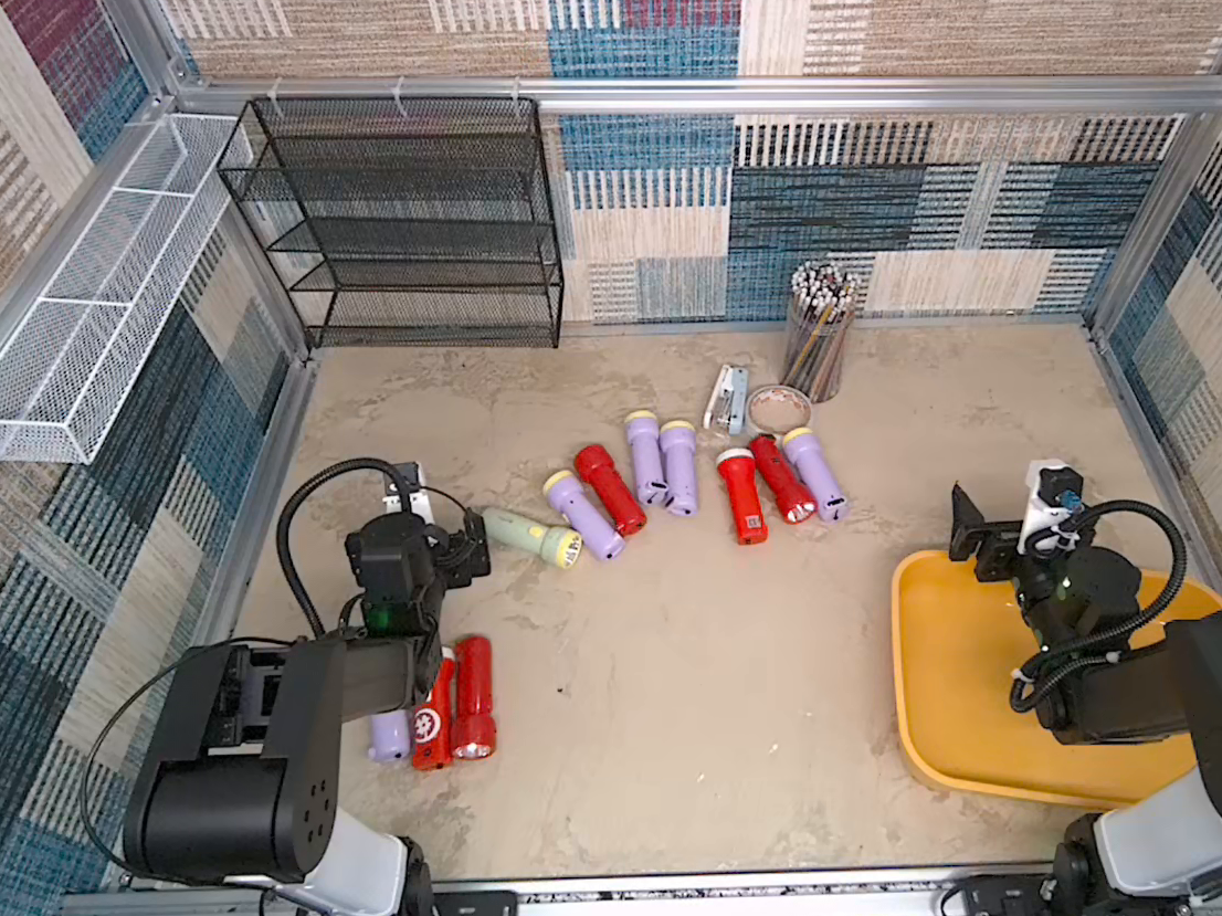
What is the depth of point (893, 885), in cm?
78.5
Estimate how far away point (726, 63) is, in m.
0.956
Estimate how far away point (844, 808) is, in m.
0.819
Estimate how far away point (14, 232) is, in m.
0.737
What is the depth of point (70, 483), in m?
0.796
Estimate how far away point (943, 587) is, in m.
0.940
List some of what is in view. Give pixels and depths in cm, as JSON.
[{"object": "all red flashlight", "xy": [591, 462], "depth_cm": 104.9}, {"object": "black mesh shelf rack", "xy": [387, 221], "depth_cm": 111.3}, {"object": "white tape roll", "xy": [775, 408], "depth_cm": 112.8}]
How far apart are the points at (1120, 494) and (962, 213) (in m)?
0.414
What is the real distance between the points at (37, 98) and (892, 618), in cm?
95.2
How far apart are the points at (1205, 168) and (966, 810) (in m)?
0.802
